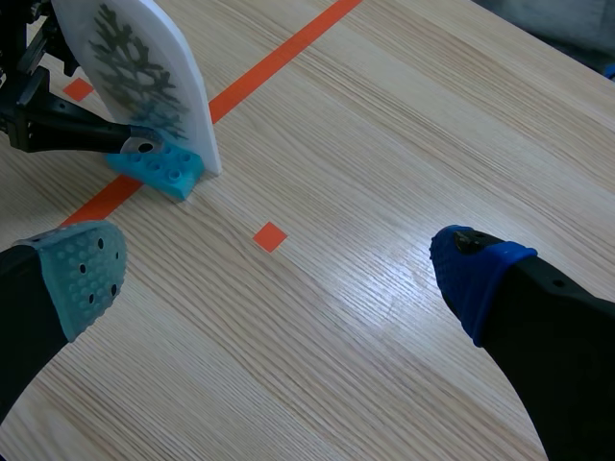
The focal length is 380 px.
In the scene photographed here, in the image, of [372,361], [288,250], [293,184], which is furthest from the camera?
[293,184]

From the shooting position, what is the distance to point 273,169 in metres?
0.321

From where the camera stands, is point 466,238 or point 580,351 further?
point 466,238

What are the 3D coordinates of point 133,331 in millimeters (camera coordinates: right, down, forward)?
(-123, 71, 256)

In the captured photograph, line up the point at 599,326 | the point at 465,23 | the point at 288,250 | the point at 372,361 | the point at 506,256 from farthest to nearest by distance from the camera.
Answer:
1. the point at 465,23
2. the point at 288,250
3. the point at 372,361
4. the point at 506,256
5. the point at 599,326

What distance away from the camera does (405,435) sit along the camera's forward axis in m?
0.253

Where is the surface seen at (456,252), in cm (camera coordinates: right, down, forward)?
(3.8, 0.6, 10.0)

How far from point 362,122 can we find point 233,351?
0.762ft

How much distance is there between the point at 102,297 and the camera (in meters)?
0.098

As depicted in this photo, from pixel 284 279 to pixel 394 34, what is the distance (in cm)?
30.2

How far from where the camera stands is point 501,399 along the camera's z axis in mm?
271

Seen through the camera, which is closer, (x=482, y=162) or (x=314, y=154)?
(x=314, y=154)

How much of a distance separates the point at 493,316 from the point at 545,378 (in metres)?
0.019

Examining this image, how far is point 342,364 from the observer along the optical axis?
0.266 m

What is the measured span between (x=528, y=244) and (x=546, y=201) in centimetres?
5.4

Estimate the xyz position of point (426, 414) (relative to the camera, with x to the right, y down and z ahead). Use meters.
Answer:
(0.079, 0.130, 0.261)

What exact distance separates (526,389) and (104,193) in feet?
0.998

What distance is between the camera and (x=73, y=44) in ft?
0.740

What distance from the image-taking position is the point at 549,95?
40.4 centimetres

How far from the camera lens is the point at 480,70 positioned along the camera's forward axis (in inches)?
15.93

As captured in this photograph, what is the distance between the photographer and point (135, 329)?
10.10 inches

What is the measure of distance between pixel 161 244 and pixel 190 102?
109 mm

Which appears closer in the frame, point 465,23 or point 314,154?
point 314,154
